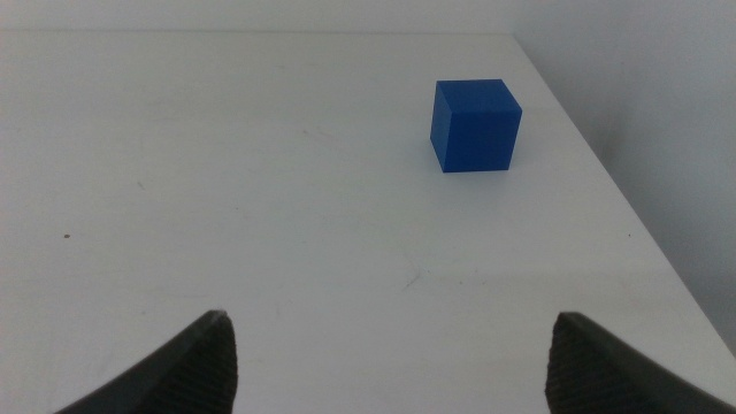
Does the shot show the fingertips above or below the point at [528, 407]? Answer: Above.
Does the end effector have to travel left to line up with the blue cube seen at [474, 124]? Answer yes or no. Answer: No.
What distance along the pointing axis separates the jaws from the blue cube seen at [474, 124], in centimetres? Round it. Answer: 26
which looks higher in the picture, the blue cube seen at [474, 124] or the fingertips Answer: The blue cube seen at [474, 124].
